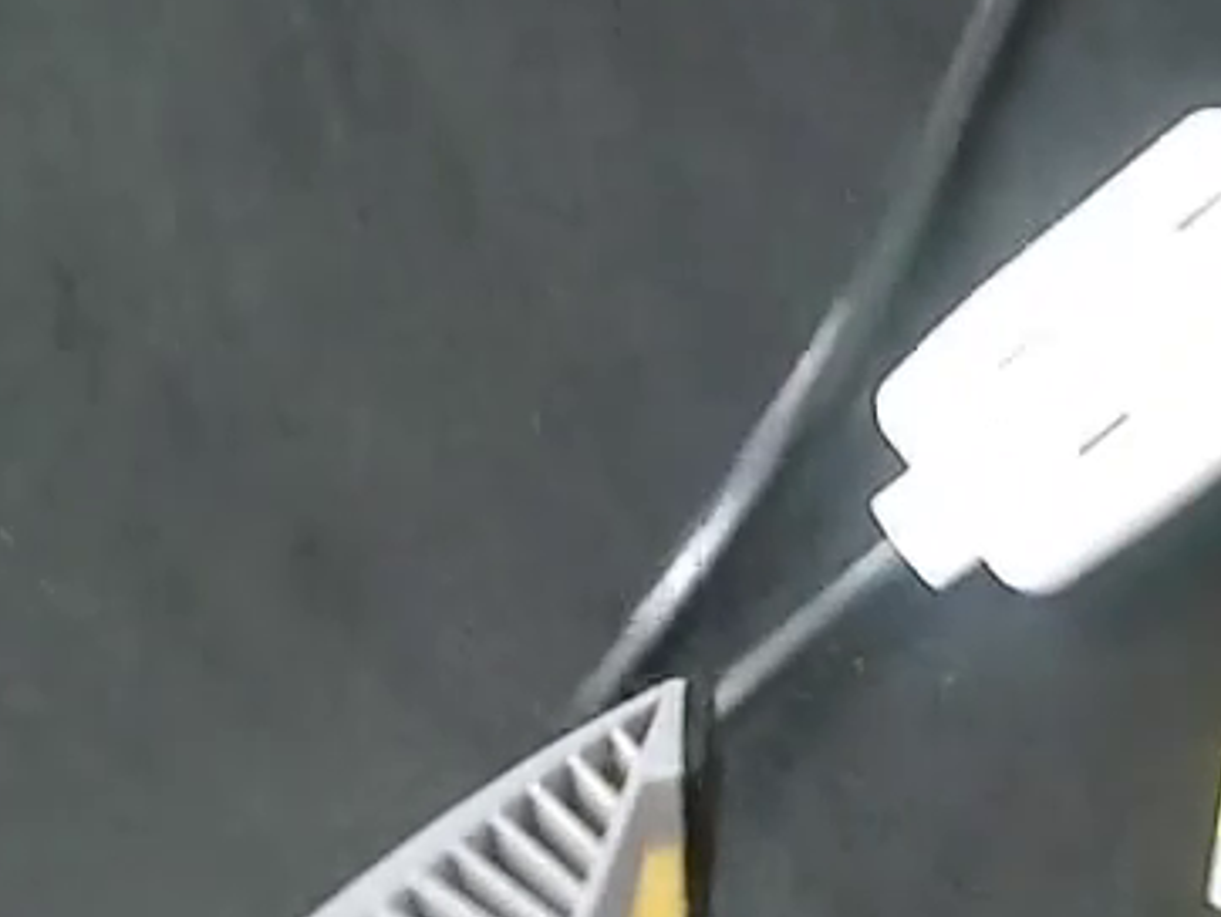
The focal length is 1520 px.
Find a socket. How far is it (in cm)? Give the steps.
Location: (1134, 355)
Edges: (1012, 257), (1204, 488)
Size in pixels = sqrt((1204 - 1012)^2 + (488 - 257)^2) = 300 px
True size ≈ 3.2 cm
Depth = focal length * true size / size in pixels = 1520 * 3.2 / 300 = 16.2 cm
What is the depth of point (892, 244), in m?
0.185
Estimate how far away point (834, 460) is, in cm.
18.6
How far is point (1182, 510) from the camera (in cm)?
17.4
